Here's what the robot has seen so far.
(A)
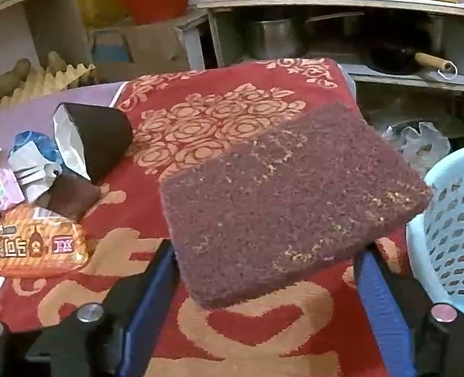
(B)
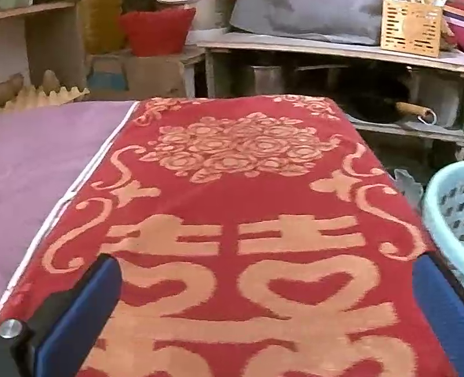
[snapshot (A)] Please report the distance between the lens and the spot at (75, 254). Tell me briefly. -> Estimated at 26.3 centimeters.
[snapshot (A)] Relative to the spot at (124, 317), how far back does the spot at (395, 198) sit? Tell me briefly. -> Around 2.4 centimeters, I think.
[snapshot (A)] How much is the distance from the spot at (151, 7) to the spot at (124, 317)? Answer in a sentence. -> That's roughly 92.2 centimeters.
